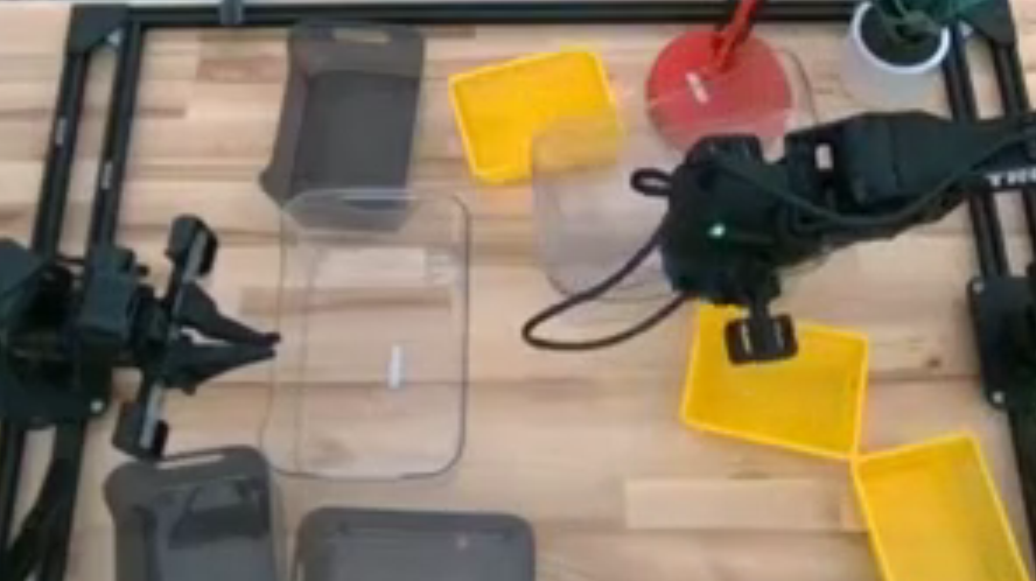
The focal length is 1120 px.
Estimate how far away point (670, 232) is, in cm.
82.9
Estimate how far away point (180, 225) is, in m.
0.848
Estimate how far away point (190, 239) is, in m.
0.843
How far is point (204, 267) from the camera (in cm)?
89.3
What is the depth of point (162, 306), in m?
0.844
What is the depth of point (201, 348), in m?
0.823
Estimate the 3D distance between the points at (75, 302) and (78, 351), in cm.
3.7
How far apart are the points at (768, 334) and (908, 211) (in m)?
0.177
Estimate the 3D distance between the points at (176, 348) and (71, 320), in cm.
8.6
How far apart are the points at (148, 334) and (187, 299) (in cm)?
4.6
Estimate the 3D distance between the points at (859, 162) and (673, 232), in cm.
16.3
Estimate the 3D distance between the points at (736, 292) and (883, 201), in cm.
18.9
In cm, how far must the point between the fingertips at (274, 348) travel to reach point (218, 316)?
4.8
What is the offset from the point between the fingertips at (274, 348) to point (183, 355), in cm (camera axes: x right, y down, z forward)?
-6.2, 0.2, -2.0
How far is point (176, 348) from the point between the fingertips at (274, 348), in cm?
7.0
